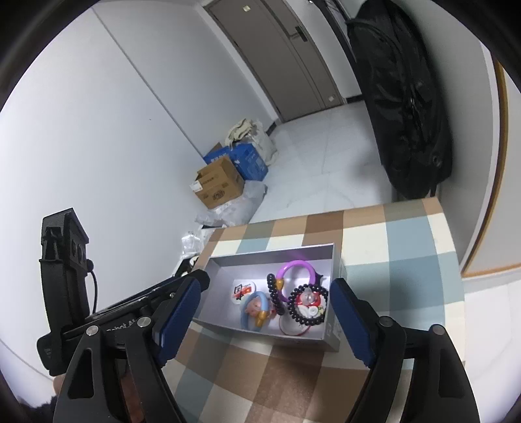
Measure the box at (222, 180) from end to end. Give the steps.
Real span ≈ 28.9 cm
Edges: (198, 197), (237, 171)
Span in pixels = √((237 − 198)² + (197 − 171)²) = 47 px
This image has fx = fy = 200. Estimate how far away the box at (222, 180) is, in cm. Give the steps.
Depth = focal length × real span / span in pixels = 200 × 28.9 / 47 = 123.0 cm
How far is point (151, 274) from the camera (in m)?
0.95
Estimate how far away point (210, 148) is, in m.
1.42
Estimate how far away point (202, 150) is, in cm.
135.4
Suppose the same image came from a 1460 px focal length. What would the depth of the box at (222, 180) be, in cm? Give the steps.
Depth = focal length × real span / span in pixels = 1460 × 28.9 / 47 = 897.7 cm
